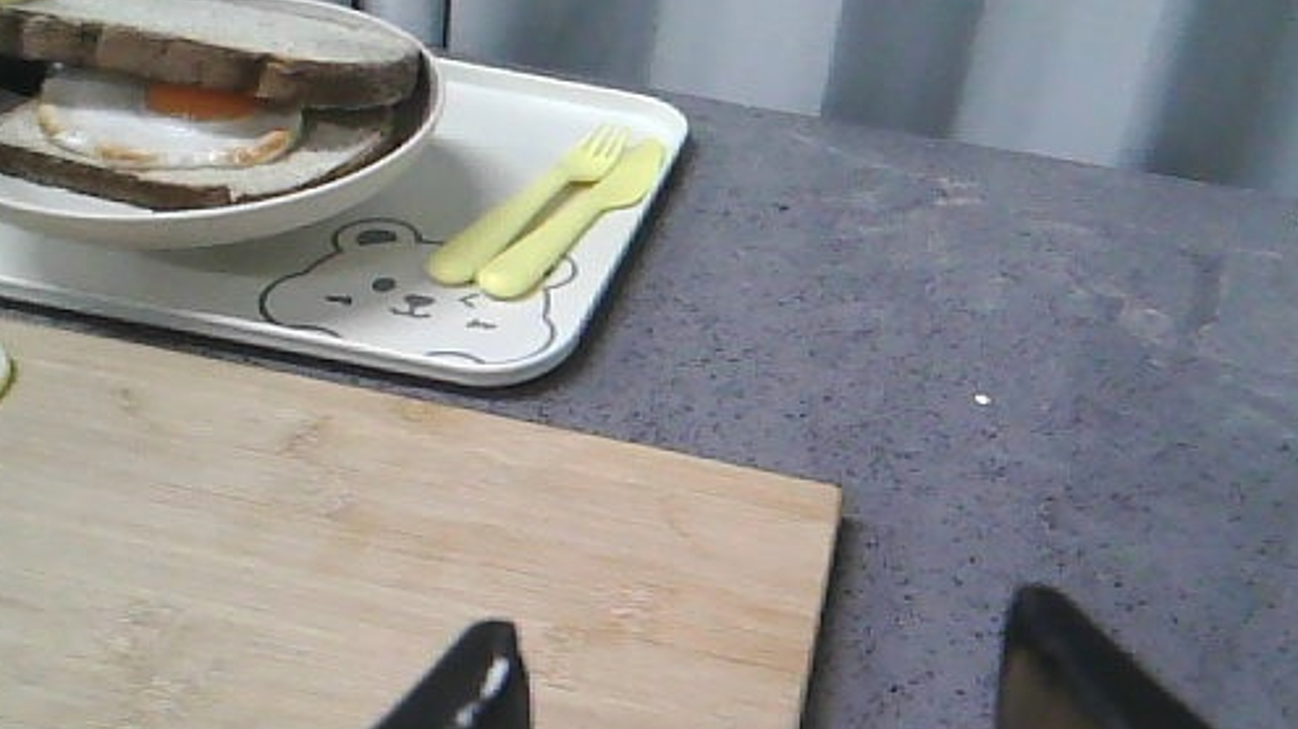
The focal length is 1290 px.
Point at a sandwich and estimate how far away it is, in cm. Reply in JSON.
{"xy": [177, 100], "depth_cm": 48.5}
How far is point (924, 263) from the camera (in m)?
0.593
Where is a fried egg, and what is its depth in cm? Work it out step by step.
Location: (124, 121)
Endpoints: (39, 110), (293, 148)
Apparent span = sqrt((293 - 39)**2 + (148 - 110)**2) = 257 px
Real span ~ 9.4 cm
Distance from the camera = focal length * real span / apparent span = 1290 * 9.4 / 257 = 47.2 cm
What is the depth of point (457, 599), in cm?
36.3
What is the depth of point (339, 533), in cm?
38.0
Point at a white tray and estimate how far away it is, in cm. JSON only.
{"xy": [342, 287], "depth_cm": 51.3}
